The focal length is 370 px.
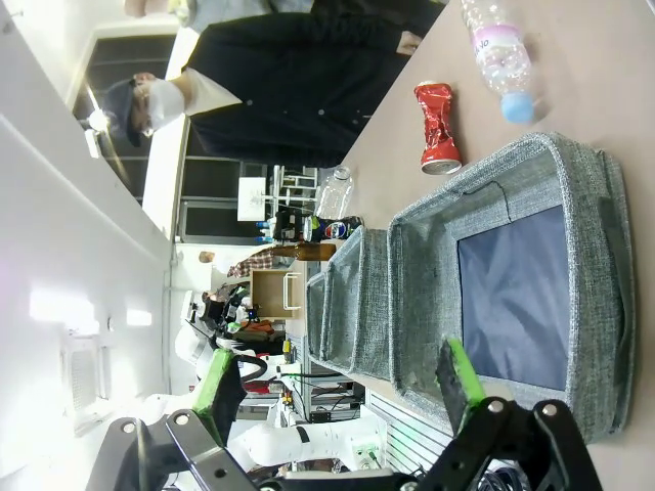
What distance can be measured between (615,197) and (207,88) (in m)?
0.959

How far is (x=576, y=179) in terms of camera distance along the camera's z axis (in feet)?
0.667

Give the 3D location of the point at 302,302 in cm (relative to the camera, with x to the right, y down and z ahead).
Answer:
(-16.6, 31.6, 235.0)

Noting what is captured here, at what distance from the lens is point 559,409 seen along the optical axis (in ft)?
0.282

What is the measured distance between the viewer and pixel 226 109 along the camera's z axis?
0.946 m

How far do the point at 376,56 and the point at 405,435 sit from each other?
0.986 meters

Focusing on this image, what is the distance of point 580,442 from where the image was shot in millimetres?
72

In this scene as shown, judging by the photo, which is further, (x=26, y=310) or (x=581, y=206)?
(x=26, y=310)

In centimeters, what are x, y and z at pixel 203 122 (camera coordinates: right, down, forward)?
(-35.5, -37.0, 97.2)

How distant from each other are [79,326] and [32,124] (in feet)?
5.282

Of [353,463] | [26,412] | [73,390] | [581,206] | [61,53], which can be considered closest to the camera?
[581,206]

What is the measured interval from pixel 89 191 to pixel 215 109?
98.41 inches

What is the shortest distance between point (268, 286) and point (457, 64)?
7.993ft

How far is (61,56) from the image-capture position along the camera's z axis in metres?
2.781

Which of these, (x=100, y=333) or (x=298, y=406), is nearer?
(x=298, y=406)

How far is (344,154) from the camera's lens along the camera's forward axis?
1089 millimetres

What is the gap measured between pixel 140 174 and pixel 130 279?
189.2cm

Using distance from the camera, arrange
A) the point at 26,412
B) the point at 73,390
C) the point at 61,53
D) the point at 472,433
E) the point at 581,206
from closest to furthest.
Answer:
the point at 472,433
the point at 581,206
the point at 26,412
the point at 73,390
the point at 61,53

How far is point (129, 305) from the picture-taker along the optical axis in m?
3.579

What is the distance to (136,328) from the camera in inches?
146.64

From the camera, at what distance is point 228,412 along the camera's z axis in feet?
0.379

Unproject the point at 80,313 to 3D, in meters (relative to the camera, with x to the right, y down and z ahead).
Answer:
(-2.018, 0.495, 2.534)

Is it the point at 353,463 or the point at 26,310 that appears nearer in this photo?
the point at 353,463
